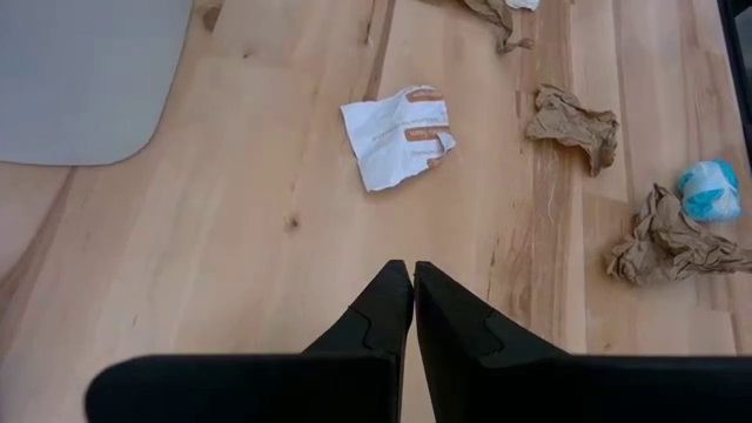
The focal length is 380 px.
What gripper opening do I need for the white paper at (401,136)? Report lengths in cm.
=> About 7.6 centimetres
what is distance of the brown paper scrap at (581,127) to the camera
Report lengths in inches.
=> About 12.3 inches
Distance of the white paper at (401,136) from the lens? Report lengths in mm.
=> About 270 millimetres
